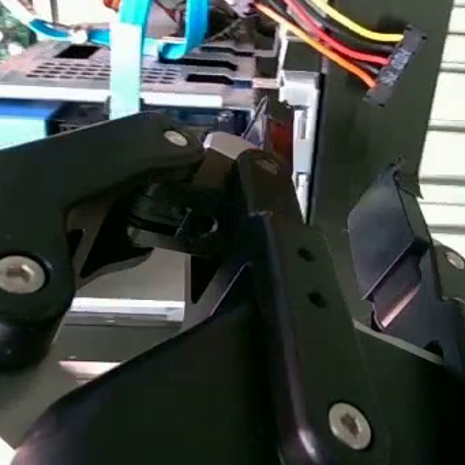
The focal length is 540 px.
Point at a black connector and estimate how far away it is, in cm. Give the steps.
Pixel: (407, 49)
Edge pixels: (372, 104), (418, 30)
Apparent size = √((418 − 372)² + (104 − 30)²) = 87 px
True size ≈ 2.4 cm
Depth = focal length × true size ÷ apparent size = 540 × 2.4 ÷ 87 = 14.9 cm
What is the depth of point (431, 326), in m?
0.105
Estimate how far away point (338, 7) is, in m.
0.159
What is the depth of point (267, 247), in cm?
8.9
